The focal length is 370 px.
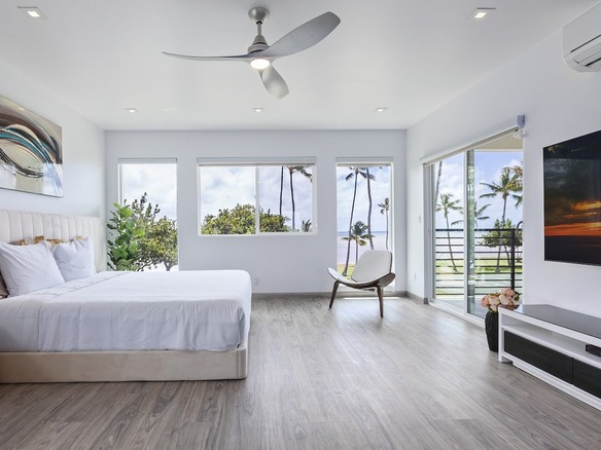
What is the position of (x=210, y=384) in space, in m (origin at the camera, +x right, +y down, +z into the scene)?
(-0.64, 1.12, 2.52)

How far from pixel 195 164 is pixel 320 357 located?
11.9 ft

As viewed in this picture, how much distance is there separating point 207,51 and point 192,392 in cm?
268

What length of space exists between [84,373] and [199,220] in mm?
3340

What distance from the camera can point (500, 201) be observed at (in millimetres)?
3976

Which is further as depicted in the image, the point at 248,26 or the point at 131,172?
the point at 131,172

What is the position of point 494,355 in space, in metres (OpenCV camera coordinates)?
(1.59, 1.09, 3.26)

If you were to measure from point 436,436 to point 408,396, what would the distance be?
0.45 m

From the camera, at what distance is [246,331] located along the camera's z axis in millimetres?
2737

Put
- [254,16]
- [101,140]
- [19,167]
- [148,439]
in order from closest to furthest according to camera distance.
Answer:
[148,439], [254,16], [19,167], [101,140]

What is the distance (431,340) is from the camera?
366 centimetres

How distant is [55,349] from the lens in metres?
2.40

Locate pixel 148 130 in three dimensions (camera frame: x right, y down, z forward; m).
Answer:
(-2.35, -1.45, 5.44)

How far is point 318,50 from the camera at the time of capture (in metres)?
3.15

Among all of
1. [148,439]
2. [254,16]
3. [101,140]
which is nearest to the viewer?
[148,439]

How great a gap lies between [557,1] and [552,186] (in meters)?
1.28

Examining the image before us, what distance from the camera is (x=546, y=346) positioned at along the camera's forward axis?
8.79 feet

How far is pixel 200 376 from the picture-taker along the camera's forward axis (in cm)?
254

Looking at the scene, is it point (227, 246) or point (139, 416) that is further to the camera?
point (227, 246)

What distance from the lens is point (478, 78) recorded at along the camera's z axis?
4004 mm

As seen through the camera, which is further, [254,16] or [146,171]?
[146,171]

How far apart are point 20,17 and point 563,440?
4197 mm

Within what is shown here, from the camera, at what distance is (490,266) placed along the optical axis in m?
4.16
